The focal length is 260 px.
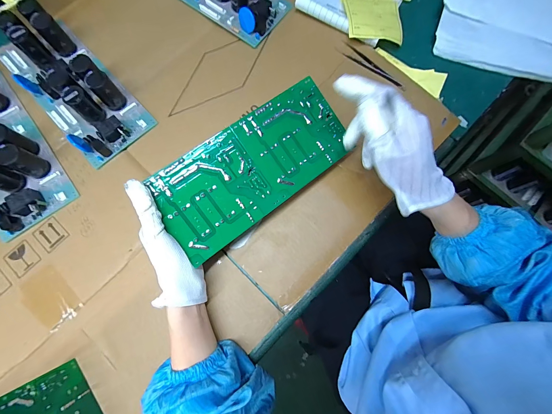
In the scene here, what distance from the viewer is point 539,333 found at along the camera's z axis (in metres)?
0.204

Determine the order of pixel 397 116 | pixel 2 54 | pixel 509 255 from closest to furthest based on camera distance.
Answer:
1. pixel 397 116
2. pixel 509 255
3. pixel 2 54

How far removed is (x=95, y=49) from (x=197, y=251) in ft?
1.297

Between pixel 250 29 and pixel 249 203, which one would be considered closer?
pixel 249 203

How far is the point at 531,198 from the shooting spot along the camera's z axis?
51.2 cm

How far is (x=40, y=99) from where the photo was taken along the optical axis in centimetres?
39.5

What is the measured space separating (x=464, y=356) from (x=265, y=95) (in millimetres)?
405

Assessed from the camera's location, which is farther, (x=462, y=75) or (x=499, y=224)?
(x=462, y=75)

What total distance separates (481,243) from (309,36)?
399 mm

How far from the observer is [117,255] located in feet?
1.173

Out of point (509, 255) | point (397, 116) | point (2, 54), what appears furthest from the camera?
point (2, 54)

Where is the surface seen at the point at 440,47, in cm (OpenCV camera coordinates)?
(27.4, -26.6, 43.4)

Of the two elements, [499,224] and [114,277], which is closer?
[499,224]

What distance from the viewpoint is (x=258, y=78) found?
42.3 cm

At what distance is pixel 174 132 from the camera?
406 mm

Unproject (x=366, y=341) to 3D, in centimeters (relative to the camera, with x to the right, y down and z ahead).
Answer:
(14.2, 20.9, 40.5)

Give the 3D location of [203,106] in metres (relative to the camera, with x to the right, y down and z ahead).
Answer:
(-0.116, -0.160, 0.413)

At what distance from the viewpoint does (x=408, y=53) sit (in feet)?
1.439

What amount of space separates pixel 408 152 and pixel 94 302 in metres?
0.421

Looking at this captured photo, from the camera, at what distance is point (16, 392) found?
266mm

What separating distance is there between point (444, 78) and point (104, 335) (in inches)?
24.39

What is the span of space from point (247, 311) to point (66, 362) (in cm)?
23.1

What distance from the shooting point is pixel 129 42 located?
1.421 feet
